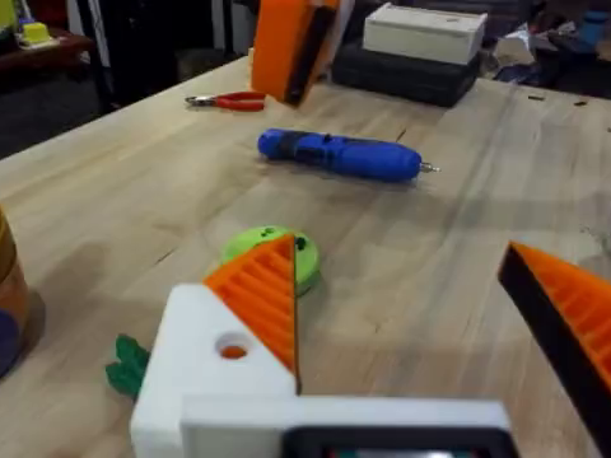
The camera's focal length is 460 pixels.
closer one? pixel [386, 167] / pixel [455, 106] Pixel [386, 167].
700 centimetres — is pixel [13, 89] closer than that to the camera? Yes.
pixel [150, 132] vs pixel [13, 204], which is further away Pixel [150, 132].
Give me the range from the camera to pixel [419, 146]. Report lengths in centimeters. 66.6 centimetres.
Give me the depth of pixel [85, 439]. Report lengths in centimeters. 29.4 centimetres.
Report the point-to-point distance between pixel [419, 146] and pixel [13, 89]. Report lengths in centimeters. 365.9 centimetres.
